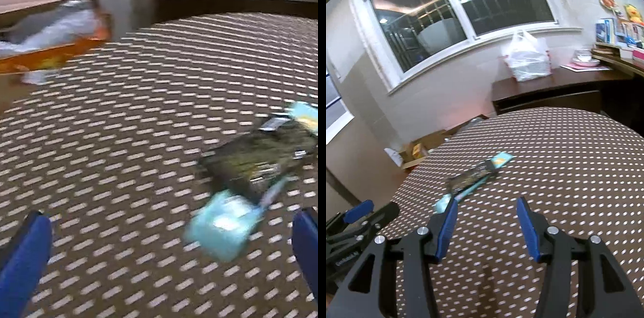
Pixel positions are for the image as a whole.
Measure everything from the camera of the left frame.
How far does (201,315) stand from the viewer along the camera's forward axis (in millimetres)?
174

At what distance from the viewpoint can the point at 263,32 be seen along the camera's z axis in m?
0.36

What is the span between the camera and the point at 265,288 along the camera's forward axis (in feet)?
0.60

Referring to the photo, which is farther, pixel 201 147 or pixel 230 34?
pixel 230 34

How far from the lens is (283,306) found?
0.18 metres

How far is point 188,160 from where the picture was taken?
24.2cm

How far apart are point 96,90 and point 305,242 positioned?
0.22 m

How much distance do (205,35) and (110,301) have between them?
27.0cm

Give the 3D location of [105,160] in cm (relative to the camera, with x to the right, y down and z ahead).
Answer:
(-3.5, 0.1, 23.9)

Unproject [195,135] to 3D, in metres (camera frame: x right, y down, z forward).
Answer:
(0.026, -0.017, 0.258)

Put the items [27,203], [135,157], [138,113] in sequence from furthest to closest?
1. [138,113]
2. [135,157]
3. [27,203]

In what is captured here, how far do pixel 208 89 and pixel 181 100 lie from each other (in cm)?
2.7

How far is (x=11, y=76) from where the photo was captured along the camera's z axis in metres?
0.89

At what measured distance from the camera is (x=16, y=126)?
25.6 cm

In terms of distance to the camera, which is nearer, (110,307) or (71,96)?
(110,307)

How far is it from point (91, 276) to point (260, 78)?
21.7cm

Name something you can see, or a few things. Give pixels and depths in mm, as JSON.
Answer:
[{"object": "teal packet", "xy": [223, 229], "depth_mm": 198}, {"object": "light-blue card", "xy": [308, 115], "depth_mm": 272}, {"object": "dark crumpled wrapper", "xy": [258, 155], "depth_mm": 224}]

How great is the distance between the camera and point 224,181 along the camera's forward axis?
0.730 ft
